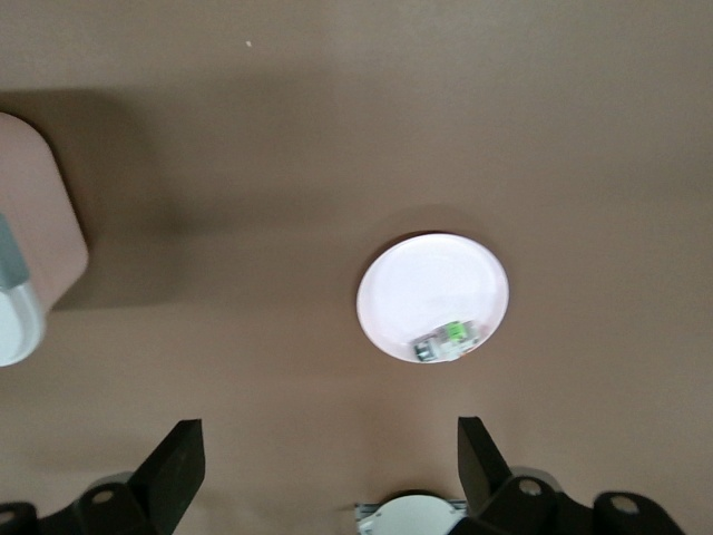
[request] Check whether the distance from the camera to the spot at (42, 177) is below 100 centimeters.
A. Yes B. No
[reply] A
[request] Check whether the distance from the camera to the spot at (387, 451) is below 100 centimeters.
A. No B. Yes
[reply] B
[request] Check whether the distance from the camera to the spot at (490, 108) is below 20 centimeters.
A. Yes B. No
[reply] B
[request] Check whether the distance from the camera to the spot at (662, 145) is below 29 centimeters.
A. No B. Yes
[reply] A
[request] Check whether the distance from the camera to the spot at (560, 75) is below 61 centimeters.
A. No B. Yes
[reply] B
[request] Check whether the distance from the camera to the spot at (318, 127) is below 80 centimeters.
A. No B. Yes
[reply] B
